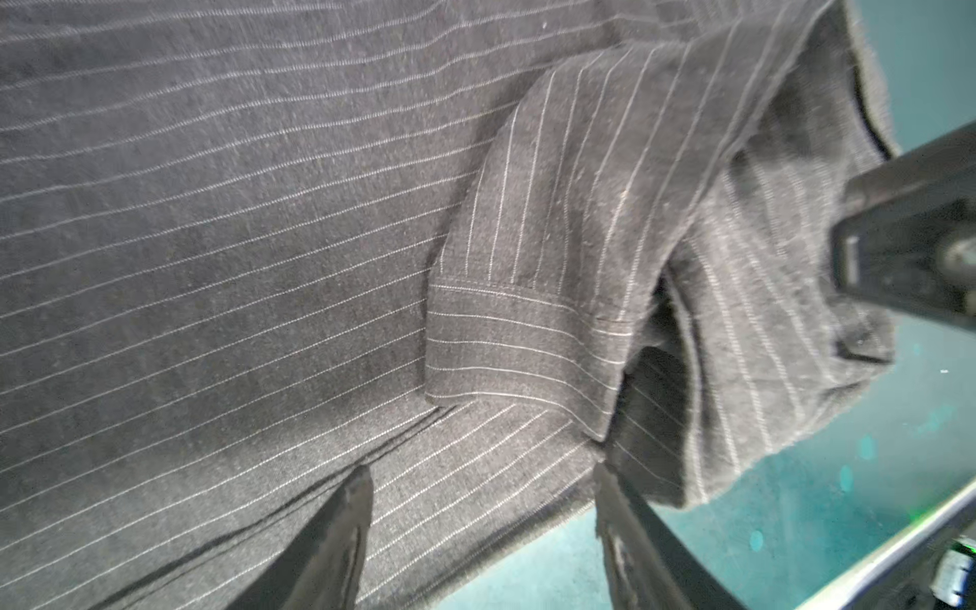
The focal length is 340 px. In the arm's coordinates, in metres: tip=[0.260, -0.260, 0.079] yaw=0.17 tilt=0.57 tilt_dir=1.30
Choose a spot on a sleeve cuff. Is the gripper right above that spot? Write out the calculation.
Sleeve cuff: pixel (527, 339)
Spot straight below the gripper: (444, 424)
Error right in the image ≈ 0.036 m
Error up in the image ≈ 0.036 m
Image right, in the arm's axes = (cos(yaw), sin(yaw)) = (cos(0.17), sin(0.17)) = (0.986, 0.169)
Image up, in the arm's axes = (-sin(yaw), cos(yaw)) = (-0.169, 0.986)
Move = error right * image right + error up * image up = 0.036 * (0.986, 0.169) + 0.036 * (-0.169, 0.986) = (0.029, 0.042) m
Goal = tip + move = (0.260, -0.260) + (0.029, 0.042) = (0.289, -0.218) m
Distance to move = sqrt(0.029^2 + 0.042^2) = 0.051 m
Lined up (within 0.02 m)? 0.051 >= 0.02, so no
